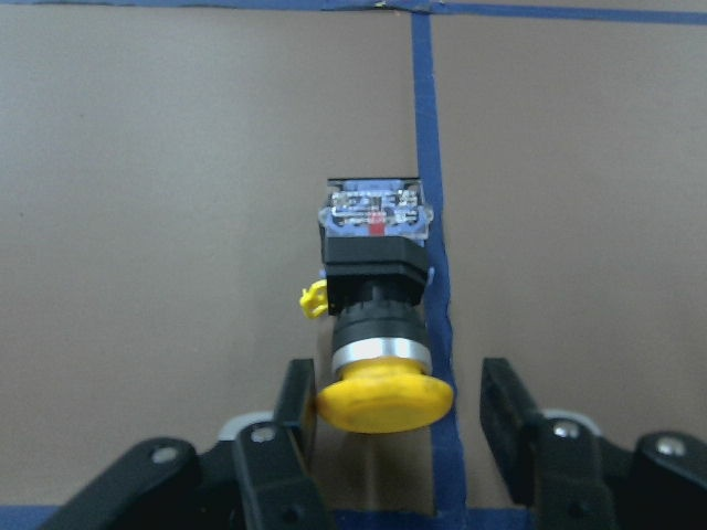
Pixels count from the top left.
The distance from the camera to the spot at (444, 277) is 0.188 m.
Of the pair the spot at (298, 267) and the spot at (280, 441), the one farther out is the spot at (298, 267).
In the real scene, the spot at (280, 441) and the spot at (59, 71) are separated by 0.217 m, point to point.
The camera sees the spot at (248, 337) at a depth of 0.175 m.
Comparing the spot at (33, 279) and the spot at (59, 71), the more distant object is the spot at (59, 71).
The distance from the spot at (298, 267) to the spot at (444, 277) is 0.053 m.
